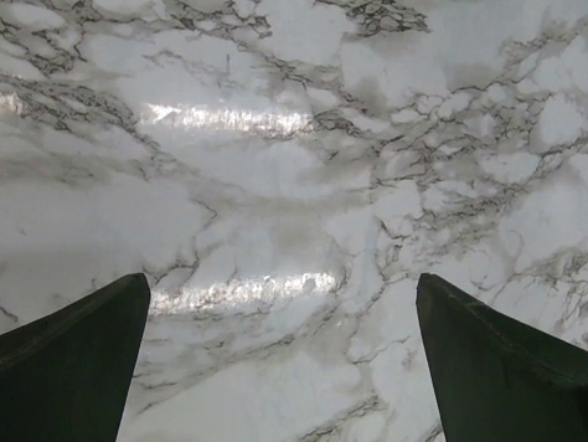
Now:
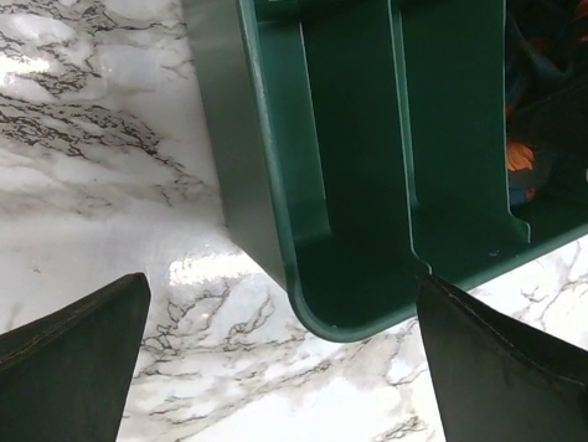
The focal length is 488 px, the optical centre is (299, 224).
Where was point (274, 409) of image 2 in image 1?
[241, 379]
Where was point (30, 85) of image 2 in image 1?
[24, 64]
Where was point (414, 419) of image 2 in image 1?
[375, 398]
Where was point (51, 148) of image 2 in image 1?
[41, 121]
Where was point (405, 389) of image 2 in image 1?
[364, 367]
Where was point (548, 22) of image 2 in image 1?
moved
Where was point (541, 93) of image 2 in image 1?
moved
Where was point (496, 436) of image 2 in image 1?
on the gripper
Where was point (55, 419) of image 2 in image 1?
on the gripper
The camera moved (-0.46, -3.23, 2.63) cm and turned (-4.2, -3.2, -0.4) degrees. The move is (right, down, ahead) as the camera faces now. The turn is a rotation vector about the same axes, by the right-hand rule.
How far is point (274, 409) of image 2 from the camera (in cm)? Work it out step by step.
In image 1: (241, 379)
Lens distortion: small
With the camera's turn undone = (241, 379) rotated by (4.2, 3.2, 0.4) degrees = (268, 339)
Disparity in y = 339 - 409 = -70 px
Pixels from centre = 339 - 224 = 115 px
Depth = (focal length × move down - pixels from centre × move ahead) / disparity = (488 × (-3.23) - 115 × 2.63) / (-70) = (-1576.24 - 302.45) / (-70) = -1878.69 / (-70) = 26.8 cm
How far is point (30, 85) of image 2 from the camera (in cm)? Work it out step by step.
In image 1: (24, 64)
Lens distortion: small
With the camera's turn undone = (24, 64) rotated by (4.2, 3.2, 0.4) degrees = (53, 27)
Disparity in y = 27 - 85 = -58 px
Pixels from centre = 27 - 224 = -197 px
Depth = (focal length × move down - pixels from centre × move ahead) / disparity = (488 × (-3.23) - (-197) × 2.63) / (-58) = (-1576.24 - (-518.11)) / (-58) = -1058.13 / (-58) = 18.2 cm
